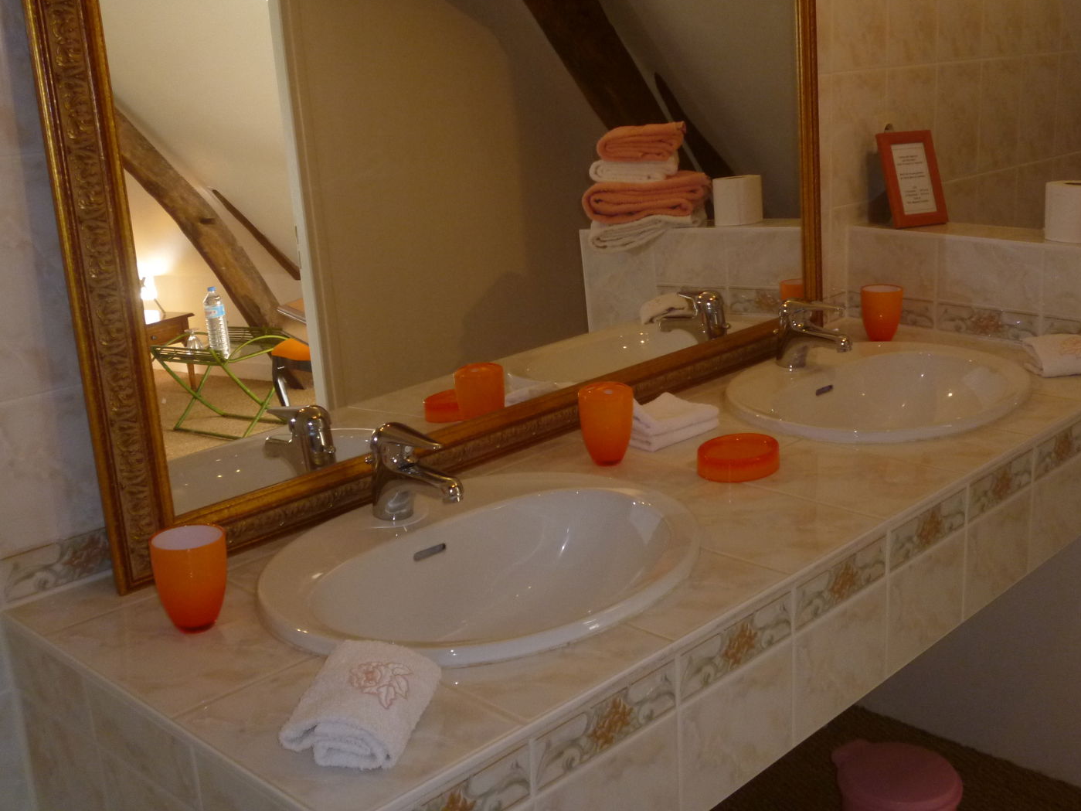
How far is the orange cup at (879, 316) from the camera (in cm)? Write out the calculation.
Edges: (881, 284), (881, 342)
Real span ≈ 10.6 cm
Span in pixels = 342 - 284 = 58 px
Focal length ≈ 1280 px
Distance = focal length × real span / span in pixels = 1280 × 10.6 / 58 = 233.9 cm
